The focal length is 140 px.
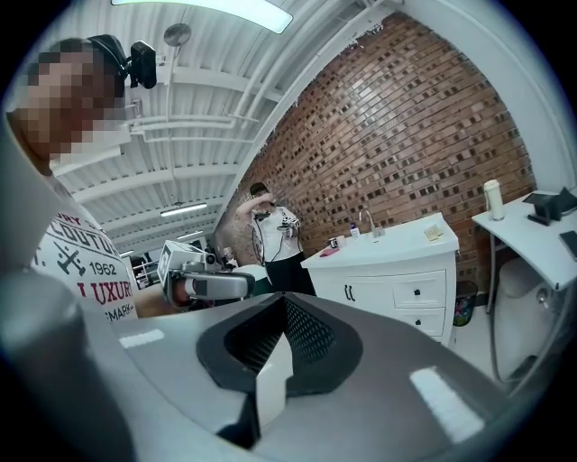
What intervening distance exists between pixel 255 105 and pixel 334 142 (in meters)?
1.164

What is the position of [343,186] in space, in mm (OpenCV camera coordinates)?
(545, -402, 1265)

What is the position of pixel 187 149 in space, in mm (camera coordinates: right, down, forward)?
(-1949, -1508, 2076)

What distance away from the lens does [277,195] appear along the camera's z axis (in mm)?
2152

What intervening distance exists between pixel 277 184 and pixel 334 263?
1.583 meters

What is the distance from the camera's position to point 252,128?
2196 mm

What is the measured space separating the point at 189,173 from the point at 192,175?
2.84 inches

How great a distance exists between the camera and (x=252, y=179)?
2.657 meters

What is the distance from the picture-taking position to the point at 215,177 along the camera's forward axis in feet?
10.766

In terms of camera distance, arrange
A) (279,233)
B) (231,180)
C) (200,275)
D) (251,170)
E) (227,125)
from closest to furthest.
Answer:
(200,275) → (279,233) → (227,125) → (251,170) → (231,180)

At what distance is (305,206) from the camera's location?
1.736m

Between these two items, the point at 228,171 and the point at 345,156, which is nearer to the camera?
the point at 345,156

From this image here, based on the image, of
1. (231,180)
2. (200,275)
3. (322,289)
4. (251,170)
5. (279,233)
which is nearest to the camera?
(200,275)

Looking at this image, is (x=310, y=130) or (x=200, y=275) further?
(x=310, y=130)

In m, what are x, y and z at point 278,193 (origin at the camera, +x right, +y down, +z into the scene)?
(-0.160, -0.529, 2.118)

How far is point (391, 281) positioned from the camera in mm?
630

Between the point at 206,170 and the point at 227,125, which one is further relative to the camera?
the point at 206,170

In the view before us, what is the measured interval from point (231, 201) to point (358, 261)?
3.946 m

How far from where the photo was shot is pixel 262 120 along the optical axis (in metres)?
2.058

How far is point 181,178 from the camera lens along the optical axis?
2428 mm

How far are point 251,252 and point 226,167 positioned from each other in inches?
86.08

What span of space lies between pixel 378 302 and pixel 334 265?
38.4cm

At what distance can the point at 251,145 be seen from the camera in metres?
2.519
